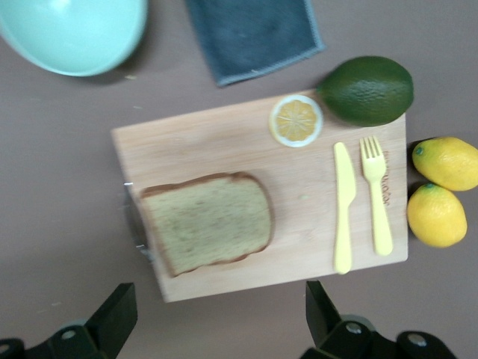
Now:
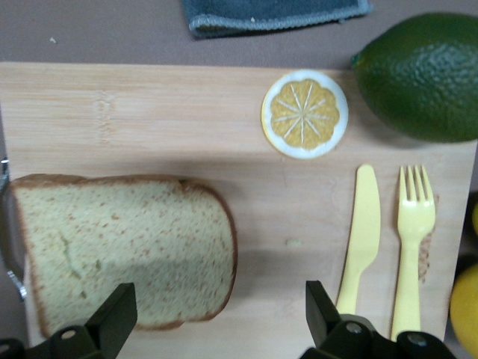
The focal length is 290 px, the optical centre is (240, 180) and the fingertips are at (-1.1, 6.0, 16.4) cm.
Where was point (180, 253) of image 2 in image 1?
[239, 215]
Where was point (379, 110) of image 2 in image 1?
[336, 115]
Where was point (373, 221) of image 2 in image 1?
[349, 175]
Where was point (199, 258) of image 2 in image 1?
[251, 216]
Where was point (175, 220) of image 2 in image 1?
[232, 197]
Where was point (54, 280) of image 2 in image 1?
[171, 244]
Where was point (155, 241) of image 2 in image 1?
[223, 211]
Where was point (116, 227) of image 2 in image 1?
[200, 208]
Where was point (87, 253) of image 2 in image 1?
[188, 226]
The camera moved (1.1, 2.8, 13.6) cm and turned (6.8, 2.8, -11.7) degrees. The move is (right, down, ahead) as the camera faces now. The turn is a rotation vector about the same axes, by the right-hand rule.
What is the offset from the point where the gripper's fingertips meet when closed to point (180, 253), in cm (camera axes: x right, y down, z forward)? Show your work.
Same point in image 1: (239, 215)
Lens distortion: small
Without the rotation = (239, 215) rotated by (-6.8, -2.8, 11.7) degrees = (214, 248)
Parallax in x = 214 − 180 = 34 px
Pixels from centre = 214 − 240 = -26 px
Depth = (focal length × move right − pixels from centre × move ahead) ÷ parallax = (290 × 1.1 − (-26) × 13.6) ÷ 34 = (319 − (-353.6)) ÷ 34 = 672.6 ÷ 34 = 19.8 cm
Right of the camera = (x − centre x) × depth ÷ focal length = (180 − 240) × 19.8 ÷ 290 = -4.1 cm
Down from the camera = (y − centre y) × depth ÷ focal length = (253 − 180) × 19.8 ÷ 290 = 5.0 cm
From the fingertips = (right, down, depth) − fingertips = (-4.1, 5.0, 19.8) − (-1.1, 6.0, 16.4) = (-3.0, -1.0, 3.4) cm
Between the fingers? no
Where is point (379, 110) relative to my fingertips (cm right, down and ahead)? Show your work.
Same point in image 1: (336, 115)
Lens distortion: small
Without the rotation = (336, 115) rotated by (-6.8, -2.8, 11.7) degrees = (327, 169)
Parallax in y = 169 − 110 = 59 px
Pixels from centre = 169 − 180 = -11 px
Depth = (focal length × move down − pixels from centre × move ahead) ÷ parallax = (290 × 2.8 − (-11) × 13.6) ÷ 59 = (812 − (-149.6)) ÷ 59 = 961.6 ÷ 59 = 16.3 cm
Right of the camera = (x − centre x) × depth ÷ focal length = (379 − 240) × 16.3 ÷ 290 = 7.8 cm
Down from the camera = (y − centre y) × depth ÷ focal length = (110 − 180) × 16.3 ÷ 290 = -3.9 cm
From the fingertips = (right, down, depth) − fingertips = (7.8, -3.9, 16.3) − (-1.1, 6.0, 16.4) = (8.9, -9.9, -0.1) cm
Between the fingers? no
